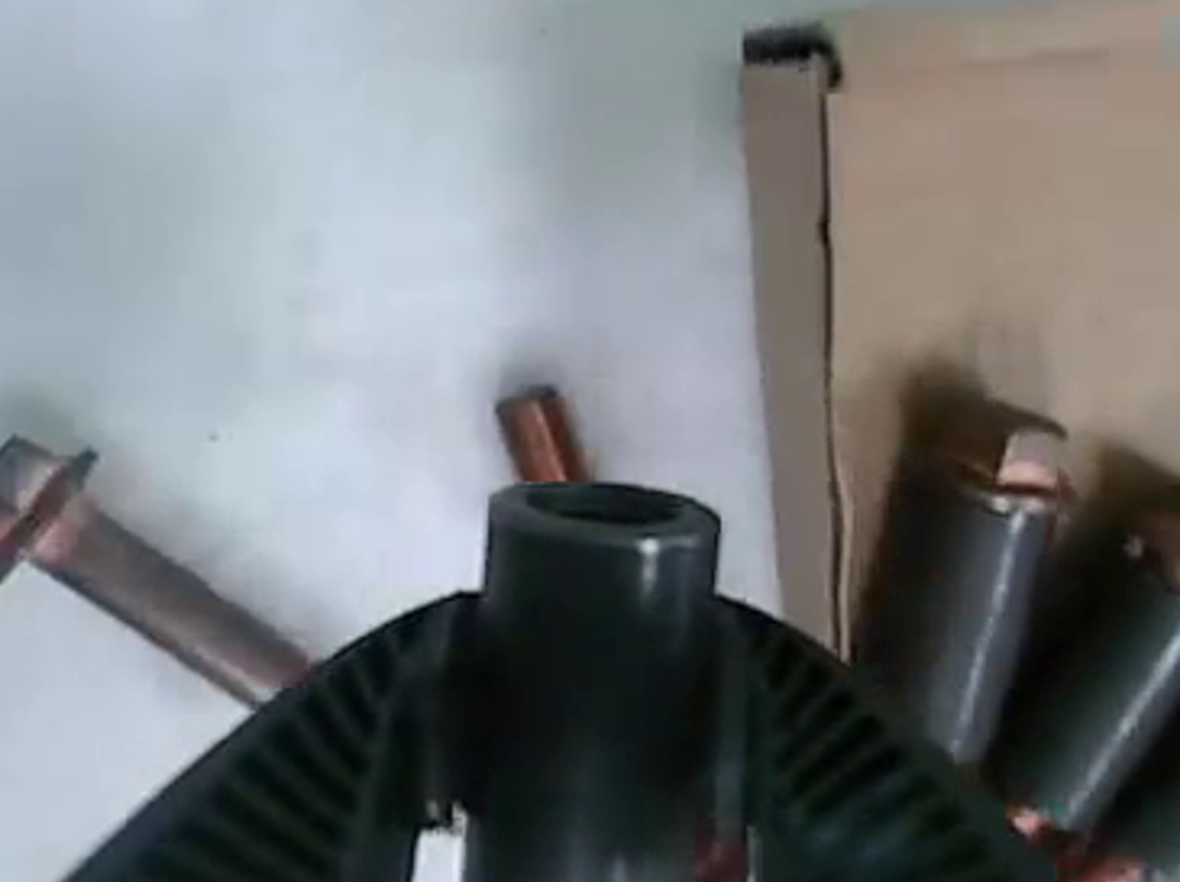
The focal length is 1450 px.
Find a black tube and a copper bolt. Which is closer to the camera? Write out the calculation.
Black tube: at (596, 609), depth ~ 11.7 cm
Copper bolt: at (27, 512), depth ~ 16.6 cm
Comparison: 11.7 < 16.6
Closer: black tube
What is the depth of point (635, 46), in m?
0.17
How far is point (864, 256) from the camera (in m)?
0.18
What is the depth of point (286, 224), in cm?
17.0
